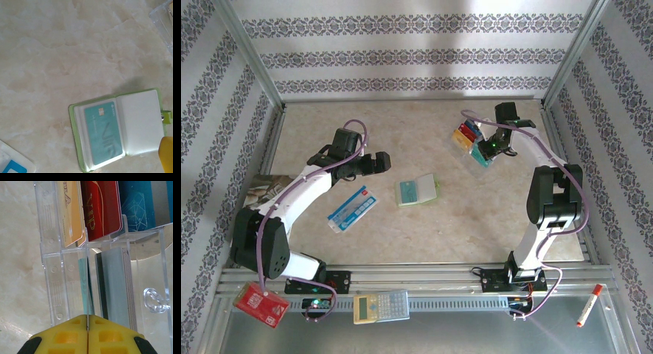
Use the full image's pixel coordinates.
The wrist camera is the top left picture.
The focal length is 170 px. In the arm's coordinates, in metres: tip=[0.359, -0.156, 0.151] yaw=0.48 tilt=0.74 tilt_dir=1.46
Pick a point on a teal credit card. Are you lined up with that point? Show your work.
Teal credit card: pixel (103, 133)
Spot straight below the gripper: (29, 123)
Gap right in the image ≈ 0.109 m
Gap up in the image ≈ -0.017 m
Image right, in the arm's axes = (cos(yaw), sin(yaw)) = (cos(0.48), sin(0.48)) = (0.887, 0.462)
Image up, in the arm's axes = (-sin(yaw), cos(yaw)) = (-0.462, 0.887)
Move = gap right × image right + gap up × image up = 0.109 × (0.887, 0.462) + (-0.017) × (-0.462, 0.887) = (0.105, 0.035) m
Goal = tip + move = (0.359, -0.156) + (0.105, 0.035) = (0.464, -0.121) m
Distance to move = √(0.105² + 0.035²) = 0.111 m
Lined up (within 0.02 m)? 0.111 ≥ 0.02, so no
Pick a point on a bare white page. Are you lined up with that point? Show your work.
Bare white page: pixel (139, 120)
Spot straight below the gripper: (29, 123)
Gap right in the image ≈ 0.167 m
Gap up in the image ≈ 0.001 m
Image right, in the arm's axes = (cos(yaw), sin(yaw)) = (cos(0.48), sin(0.48)) = (0.887, 0.462)
Image up, in the arm's axes = (-sin(yaw), cos(yaw)) = (-0.462, 0.887)
Move = gap right × image right + gap up × image up = 0.167 × (0.887, 0.462) + 0.001 × (-0.462, 0.887) = (0.148, 0.078) m
Goal = tip + move = (0.359, -0.156) + (0.148, 0.078) = (0.507, -0.078) m
Distance to move = √(0.148² + 0.078²) = 0.167 m
Lined up (within 0.02 m)? 0.167 ≥ 0.02, so no
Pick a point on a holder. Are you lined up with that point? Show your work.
Holder: pixel (76, 141)
Spot straight below the gripper: (29, 123)
Gap right in the image ≈ 0.069 m
Gap up in the image ≈ -0.028 m
Image right, in the arm's axes = (cos(yaw), sin(yaw)) = (cos(0.48), sin(0.48)) = (0.887, 0.462)
Image up, in the arm's axes = (-sin(yaw), cos(yaw)) = (-0.462, 0.887)
Move = gap right × image right + gap up × image up = 0.069 × (0.887, 0.462) + (-0.028) × (-0.462, 0.887) = (0.074, 0.007) m
Goal = tip + move = (0.359, -0.156) + (0.074, 0.007) = (0.433, -0.149) m
Distance to move = √(0.074² + 0.007²) = 0.074 m
Lined up (within 0.02 m)? 0.074 ≥ 0.02, so no
